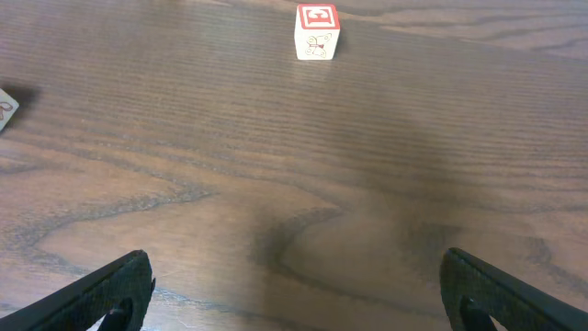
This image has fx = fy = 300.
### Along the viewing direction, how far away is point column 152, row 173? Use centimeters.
19.3 centimeters

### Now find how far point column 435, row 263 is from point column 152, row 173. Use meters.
0.186 meters

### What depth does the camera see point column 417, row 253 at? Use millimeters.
183 millimeters

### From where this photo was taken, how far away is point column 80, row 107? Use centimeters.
21.1 centimeters

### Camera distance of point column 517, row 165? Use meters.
0.217 meters

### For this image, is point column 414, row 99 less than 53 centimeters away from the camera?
yes

